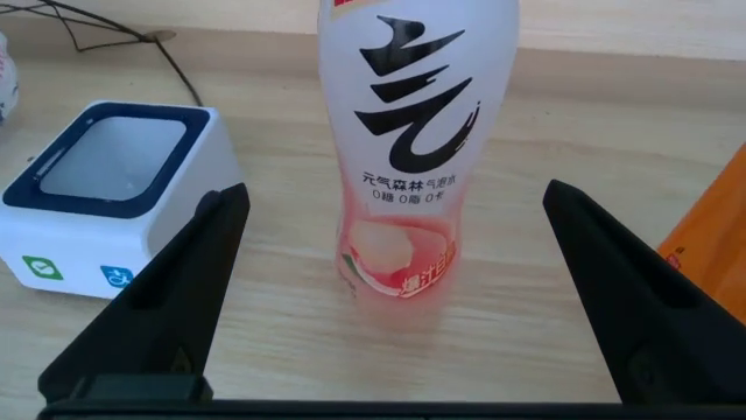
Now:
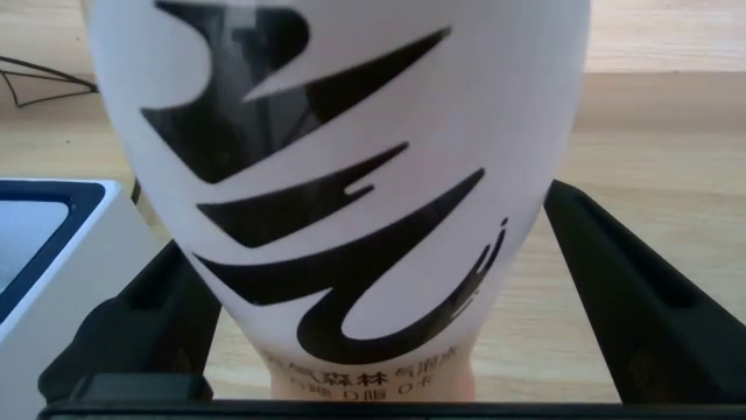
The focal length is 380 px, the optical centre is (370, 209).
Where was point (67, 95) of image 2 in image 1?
[119, 43]
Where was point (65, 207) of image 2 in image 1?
[183, 124]
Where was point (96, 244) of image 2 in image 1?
[206, 150]
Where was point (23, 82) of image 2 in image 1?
[80, 28]
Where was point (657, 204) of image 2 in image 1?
[615, 160]
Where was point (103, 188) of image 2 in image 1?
[207, 112]
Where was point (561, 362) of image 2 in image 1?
[524, 256]
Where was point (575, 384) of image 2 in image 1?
[531, 269]
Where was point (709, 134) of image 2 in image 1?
[668, 111]
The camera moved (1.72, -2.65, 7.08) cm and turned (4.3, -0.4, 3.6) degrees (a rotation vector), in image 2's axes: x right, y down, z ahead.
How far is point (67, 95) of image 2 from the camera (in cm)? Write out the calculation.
Match in image 1: (119, 43)
Lens distortion: small
Without the rotation = (119, 43) rotated by (-4.3, 0.4, -3.6) degrees = (121, 92)
Disparity in x = 121 − 67 = 54 px
Pixels from centre = 121 − 370 = -249 px
Depth = (focal length × move right − pixels from centre × move ahead) / disparity = (380 × 1.72 − (-249) × 7.08) / 54 = (653.6 − (-1762.92)) / 54 = 2416.52 / 54 = 44.8 cm
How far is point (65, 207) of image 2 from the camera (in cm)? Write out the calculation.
Match in image 1: (183, 124)
Lens distortion: small
Without the rotation = (183, 124) rotated by (-4.3, 0.4, -3.6) degrees = (185, 165)
Disparity in x = 185 − 65 = 120 px
Pixels from centre = 185 − 370 = -185 px
Depth = (focal length × move right − pixels from centre × move ahead) / disparity = (380 × 1.72 − (-185) × 7.08) / 120 = (653.6 − (-1309.8)) / 120 = 1963.4 / 120 = 16.4 cm
